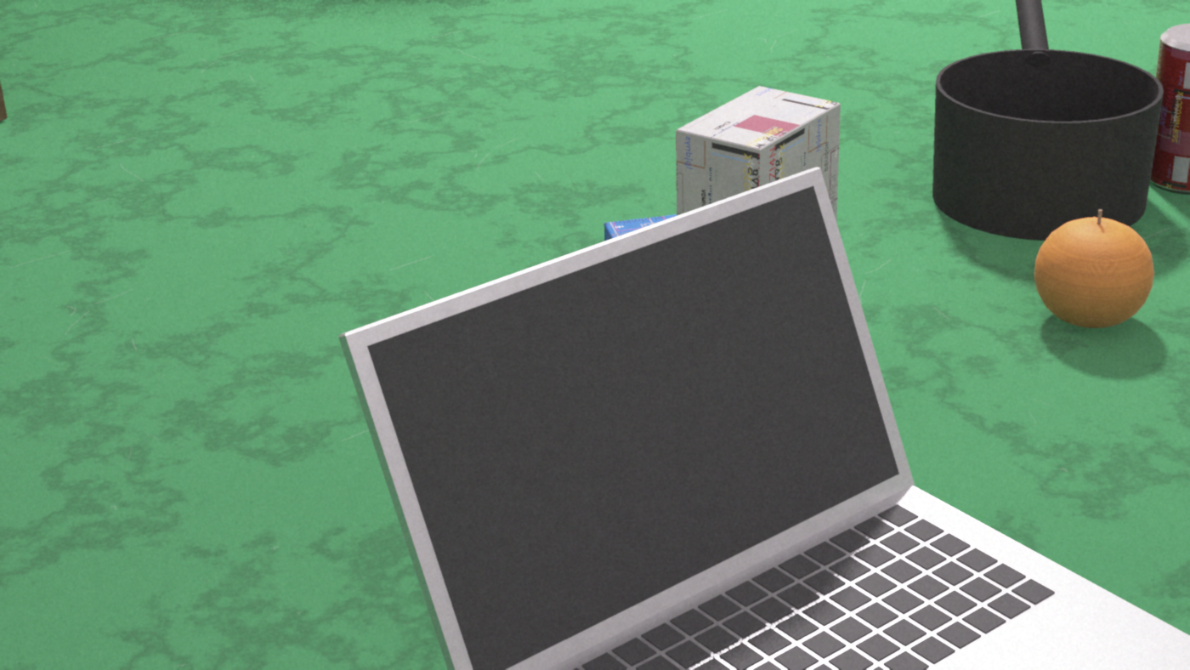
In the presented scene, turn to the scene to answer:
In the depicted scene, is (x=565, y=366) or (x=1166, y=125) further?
(x=1166, y=125)

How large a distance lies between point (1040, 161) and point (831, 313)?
388mm

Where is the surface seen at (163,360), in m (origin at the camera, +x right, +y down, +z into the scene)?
(-0.294, 0.017, 1.220)

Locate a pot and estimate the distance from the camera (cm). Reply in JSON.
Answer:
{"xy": [1043, 157], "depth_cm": 131.7}

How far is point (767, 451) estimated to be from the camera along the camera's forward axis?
972 millimetres

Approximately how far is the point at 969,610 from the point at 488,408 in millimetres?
269

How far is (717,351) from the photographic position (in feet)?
3.147

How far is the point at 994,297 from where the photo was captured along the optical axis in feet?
4.154

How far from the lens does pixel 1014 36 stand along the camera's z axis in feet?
5.851

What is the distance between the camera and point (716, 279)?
962 millimetres

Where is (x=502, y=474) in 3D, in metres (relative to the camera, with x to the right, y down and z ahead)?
(-0.045, 0.068, 0.882)

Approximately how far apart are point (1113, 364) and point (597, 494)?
0.432m

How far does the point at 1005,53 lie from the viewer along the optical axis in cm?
144.9

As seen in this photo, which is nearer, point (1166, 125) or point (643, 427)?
point (643, 427)

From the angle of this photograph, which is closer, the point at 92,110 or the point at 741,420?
the point at 741,420

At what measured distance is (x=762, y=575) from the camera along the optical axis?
3.120 feet

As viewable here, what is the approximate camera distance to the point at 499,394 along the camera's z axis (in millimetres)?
884

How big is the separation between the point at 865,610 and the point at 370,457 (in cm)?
33.5
